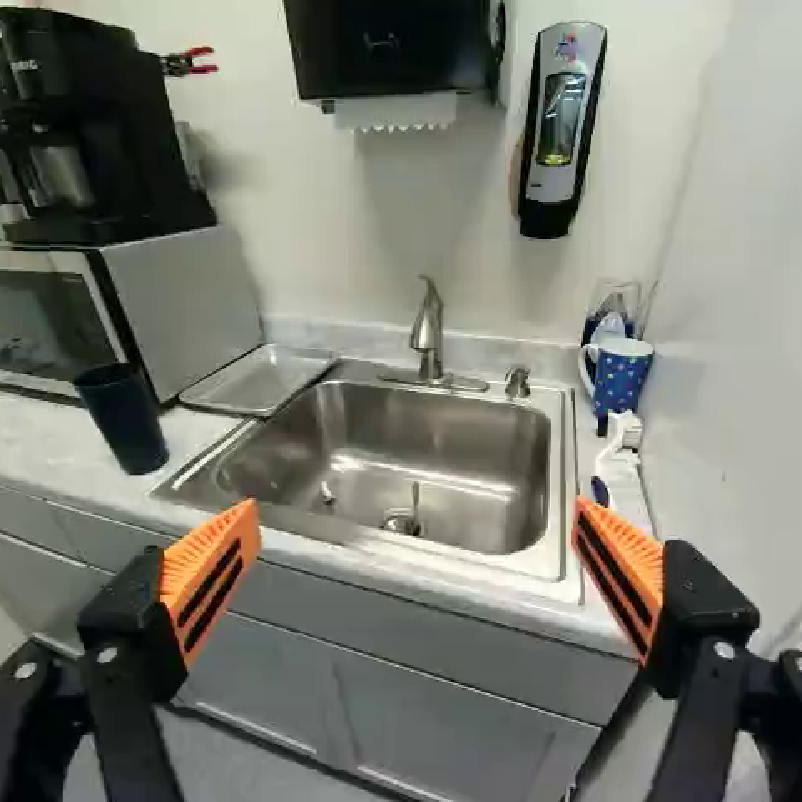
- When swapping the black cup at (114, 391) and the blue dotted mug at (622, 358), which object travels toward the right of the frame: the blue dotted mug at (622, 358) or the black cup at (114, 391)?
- The black cup.
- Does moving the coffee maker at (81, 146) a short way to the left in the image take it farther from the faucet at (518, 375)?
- Yes.
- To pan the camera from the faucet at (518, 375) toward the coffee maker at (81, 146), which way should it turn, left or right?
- Left.
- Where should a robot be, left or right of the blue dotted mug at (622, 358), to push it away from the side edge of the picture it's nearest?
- Right.
